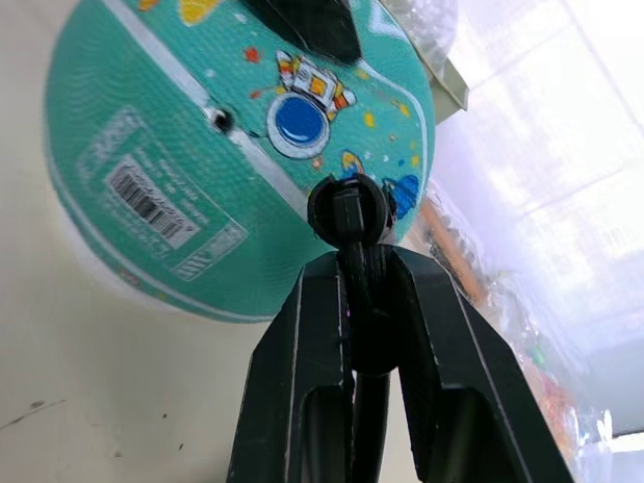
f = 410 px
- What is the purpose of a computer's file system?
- A file system organises how data is stored and retrieved on a storage device.
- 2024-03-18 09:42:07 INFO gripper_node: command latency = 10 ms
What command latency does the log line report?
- The log line reports a command latency of 10 ms.
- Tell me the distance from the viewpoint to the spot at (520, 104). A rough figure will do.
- Maybe 68 cm.
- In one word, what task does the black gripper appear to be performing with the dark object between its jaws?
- Grasping
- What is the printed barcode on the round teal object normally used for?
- It is normally scanned to identify a product.
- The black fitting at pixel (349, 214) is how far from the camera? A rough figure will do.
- It's roughly 9 cm from the lens.
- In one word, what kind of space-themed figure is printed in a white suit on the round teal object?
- Astronaut
